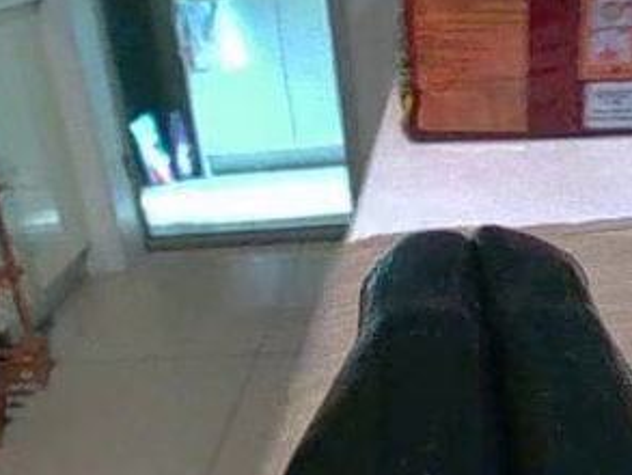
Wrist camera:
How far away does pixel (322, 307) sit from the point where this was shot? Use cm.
30.4
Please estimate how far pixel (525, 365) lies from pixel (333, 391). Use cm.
1.8
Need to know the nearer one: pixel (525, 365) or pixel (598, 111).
pixel (525, 365)
